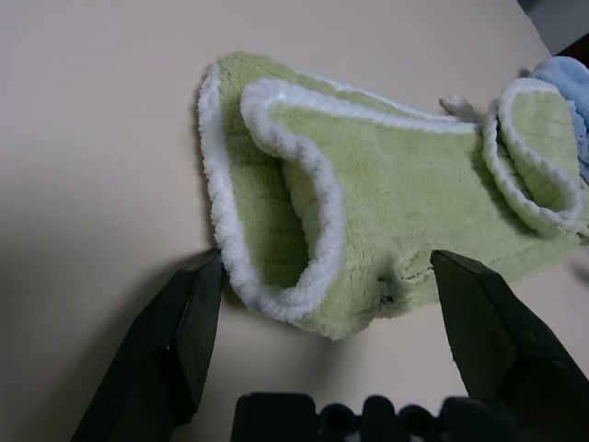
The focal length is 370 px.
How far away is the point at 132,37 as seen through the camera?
0.156m

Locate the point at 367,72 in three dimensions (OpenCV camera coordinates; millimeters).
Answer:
(50, -105, 251)

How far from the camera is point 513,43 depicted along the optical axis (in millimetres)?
498

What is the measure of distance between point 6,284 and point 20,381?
2.7cm

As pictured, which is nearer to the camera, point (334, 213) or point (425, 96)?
point (334, 213)

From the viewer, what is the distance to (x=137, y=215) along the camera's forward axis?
0.425 feet

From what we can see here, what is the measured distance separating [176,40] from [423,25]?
0.270 meters

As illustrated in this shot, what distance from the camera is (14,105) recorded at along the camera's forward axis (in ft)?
0.397

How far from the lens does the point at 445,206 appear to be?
0.679 ft

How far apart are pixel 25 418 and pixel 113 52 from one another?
134mm

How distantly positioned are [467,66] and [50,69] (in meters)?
0.366

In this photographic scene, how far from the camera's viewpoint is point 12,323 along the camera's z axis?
0.328 ft

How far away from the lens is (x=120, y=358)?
7.4 cm

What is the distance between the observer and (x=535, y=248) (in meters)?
0.242

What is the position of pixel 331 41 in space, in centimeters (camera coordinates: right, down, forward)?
(2.4, -12.2, 24.1)

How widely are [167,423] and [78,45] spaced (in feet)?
0.465

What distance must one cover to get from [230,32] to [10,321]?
0.537 ft

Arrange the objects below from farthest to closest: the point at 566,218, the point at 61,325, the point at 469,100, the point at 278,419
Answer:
the point at 469,100 > the point at 566,218 > the point at 61,325 > the point at 278,419

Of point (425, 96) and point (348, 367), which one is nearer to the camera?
point (348, 367)

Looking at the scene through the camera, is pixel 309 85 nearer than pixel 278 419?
No

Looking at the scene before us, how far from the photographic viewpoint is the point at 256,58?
16.8cm

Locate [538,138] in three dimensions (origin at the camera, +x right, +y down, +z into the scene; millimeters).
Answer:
(173, -60, 255)

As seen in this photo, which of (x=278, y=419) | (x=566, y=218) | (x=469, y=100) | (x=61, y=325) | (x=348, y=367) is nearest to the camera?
(x=278, y=419)
